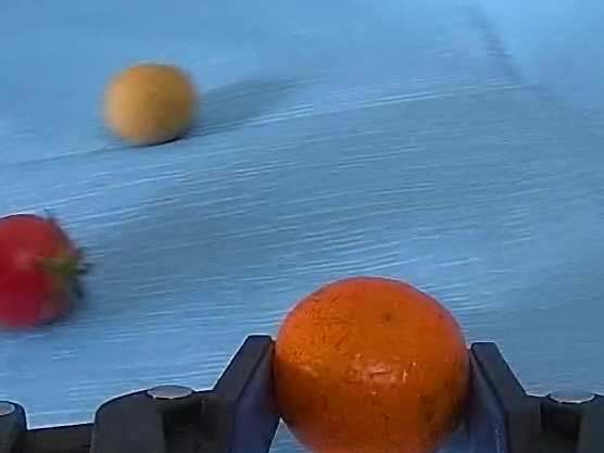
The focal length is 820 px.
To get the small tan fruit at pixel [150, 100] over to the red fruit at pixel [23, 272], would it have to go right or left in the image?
Left
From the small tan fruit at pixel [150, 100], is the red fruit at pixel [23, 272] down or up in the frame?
Down
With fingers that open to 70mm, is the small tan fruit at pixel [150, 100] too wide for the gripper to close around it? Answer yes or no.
No
